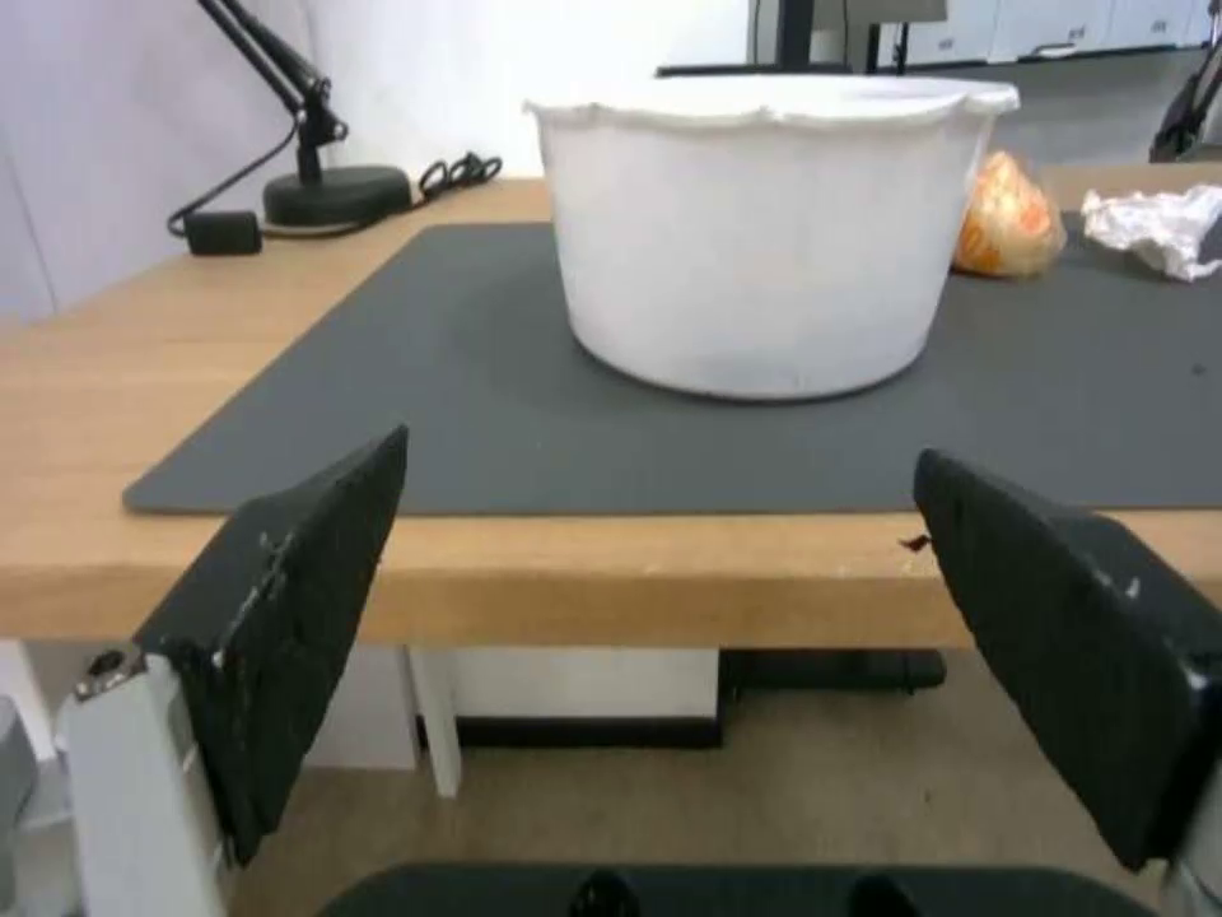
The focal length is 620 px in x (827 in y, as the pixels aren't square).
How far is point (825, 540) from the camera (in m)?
0.198
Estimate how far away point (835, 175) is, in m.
0.213
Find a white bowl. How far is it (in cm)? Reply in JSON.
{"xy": [759, 231], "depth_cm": 22.3}
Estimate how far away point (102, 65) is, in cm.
73.0
